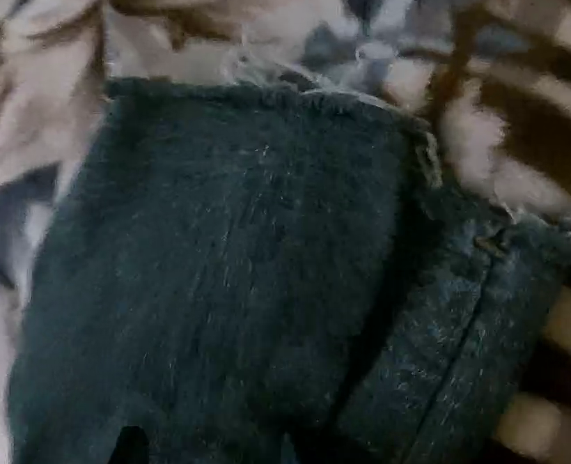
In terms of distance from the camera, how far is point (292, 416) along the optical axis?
100 millimetres

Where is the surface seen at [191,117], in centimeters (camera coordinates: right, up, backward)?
(-2.6, 3.4, -12.1)

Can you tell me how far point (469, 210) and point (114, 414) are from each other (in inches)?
4.60

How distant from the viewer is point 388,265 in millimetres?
98

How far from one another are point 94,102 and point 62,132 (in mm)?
20

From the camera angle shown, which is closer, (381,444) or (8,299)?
(381,444)

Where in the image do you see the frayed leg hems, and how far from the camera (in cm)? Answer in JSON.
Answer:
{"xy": [250, 247], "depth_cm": 10.7}

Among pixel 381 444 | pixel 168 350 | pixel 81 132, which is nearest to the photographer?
pixel 381 444

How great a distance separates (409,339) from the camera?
93 millimetres

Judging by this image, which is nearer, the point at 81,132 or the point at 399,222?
the point at 399,222

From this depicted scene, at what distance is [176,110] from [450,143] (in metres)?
0.077

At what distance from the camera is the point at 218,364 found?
107mm

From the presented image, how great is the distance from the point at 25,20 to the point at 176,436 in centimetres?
19.5

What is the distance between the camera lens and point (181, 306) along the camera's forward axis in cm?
11.3

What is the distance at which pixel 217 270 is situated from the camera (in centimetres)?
11.0

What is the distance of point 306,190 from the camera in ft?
0.342

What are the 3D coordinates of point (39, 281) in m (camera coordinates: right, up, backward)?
(-0.091, -0.015, -0.141)

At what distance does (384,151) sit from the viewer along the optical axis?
99 mm
